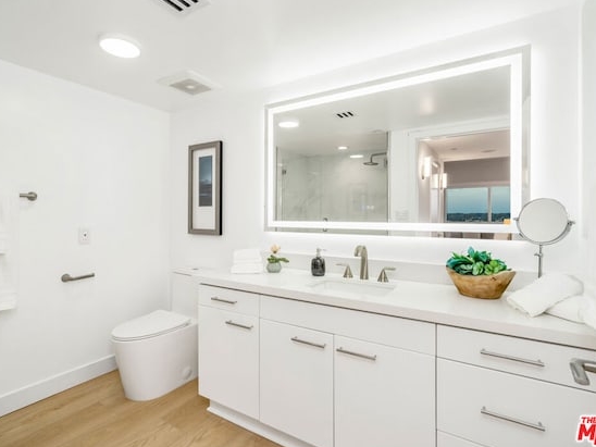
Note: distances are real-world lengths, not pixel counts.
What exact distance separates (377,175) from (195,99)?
1.65 meters

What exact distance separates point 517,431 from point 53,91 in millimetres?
3140

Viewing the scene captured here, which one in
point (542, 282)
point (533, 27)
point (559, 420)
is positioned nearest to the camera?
point (559, 420)

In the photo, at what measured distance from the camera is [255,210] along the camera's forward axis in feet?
8.25

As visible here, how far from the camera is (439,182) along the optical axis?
1867 mm

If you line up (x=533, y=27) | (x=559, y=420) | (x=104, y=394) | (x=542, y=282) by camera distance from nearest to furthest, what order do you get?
1. (x=559, y=420)
2. (x=542, y=282)
3. (x=533, y=27)
4. (x=104, y=394)

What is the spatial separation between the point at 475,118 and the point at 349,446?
1.78 metres

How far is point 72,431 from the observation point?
1816 millimetres

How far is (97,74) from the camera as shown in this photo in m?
2.15

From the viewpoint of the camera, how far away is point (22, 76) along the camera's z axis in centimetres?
200

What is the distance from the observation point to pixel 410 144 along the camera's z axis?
6.48 feet

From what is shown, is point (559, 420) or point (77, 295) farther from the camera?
point (77, 295)

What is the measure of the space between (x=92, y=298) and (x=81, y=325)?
0.21 metres

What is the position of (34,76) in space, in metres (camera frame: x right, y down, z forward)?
(-1.77, -0.99, 2.06)

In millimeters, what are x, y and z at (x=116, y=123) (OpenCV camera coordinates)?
(-1491, -824, 2561)

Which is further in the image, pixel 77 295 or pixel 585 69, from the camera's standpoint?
pixel 77 295

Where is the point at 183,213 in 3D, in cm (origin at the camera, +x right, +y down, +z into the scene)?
(-106, -9, 291)

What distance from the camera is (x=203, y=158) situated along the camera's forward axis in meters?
2.74

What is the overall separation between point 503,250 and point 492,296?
35 centimetres

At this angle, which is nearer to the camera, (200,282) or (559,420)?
(559,420)

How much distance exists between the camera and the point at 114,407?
2.06 meters

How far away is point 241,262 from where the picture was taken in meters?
2.18

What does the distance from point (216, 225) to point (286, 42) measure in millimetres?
1465
